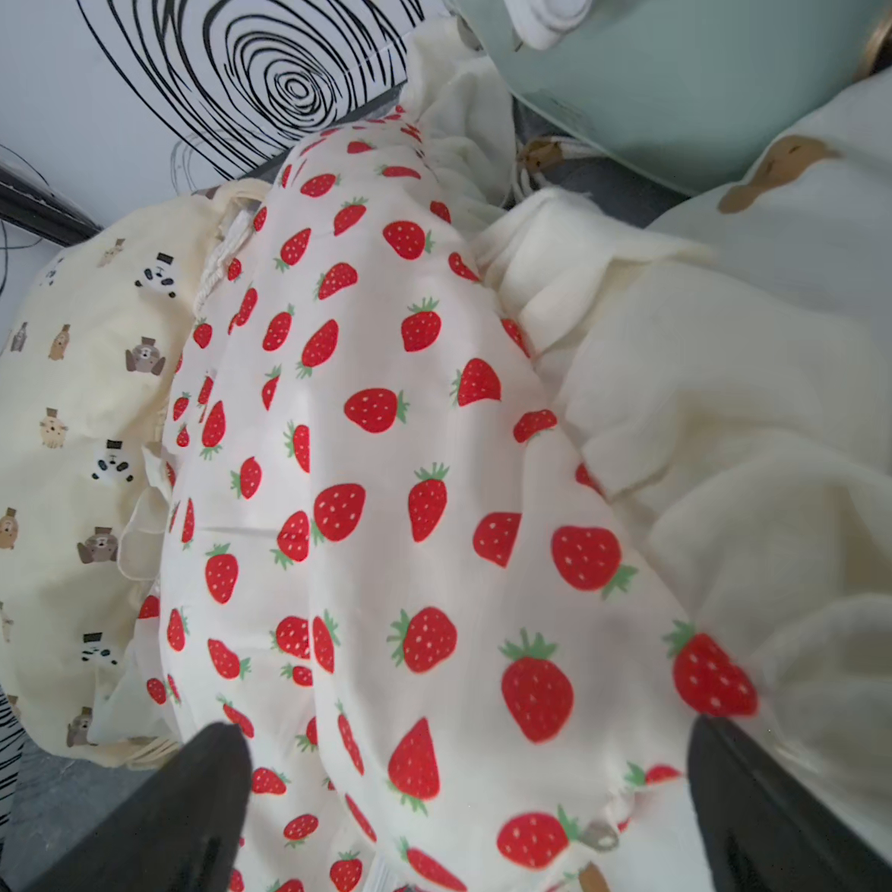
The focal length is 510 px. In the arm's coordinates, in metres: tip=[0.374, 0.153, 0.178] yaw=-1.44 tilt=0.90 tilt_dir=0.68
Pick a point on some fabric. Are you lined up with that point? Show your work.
Fabric: pixel (54, 476)
Where the gripper would land if it went straight down: (527, 724)
Offset right in the picture ≈ -0.423 m
Offset up in the picture ≈ 0.110 m
Picture right, in the arm's axes = (cos(yaw), sin(yaw)) = (cos(-1.44), sin(-1.44)) = (0.130, -0.991)
Picture up, in the arm's axes = (-sin(yaw), cos(yaw)) = (0.991, 0.130)
Move = offset right × picture right + offset up × picture up = -0.423 × (0.130, -0.991) + 0.110 × (0.991, 0.130) = (0.054, 0.433) m
New position = tip + move = (0.374, 0.153) + (0.054, 0.433) = (0.428, 0.586) m
Distance to move = √(0.054² + 0.433²) = 0.436 m
Lined up (within 0.02 m)? 0.436 ≥ 0.02, so no
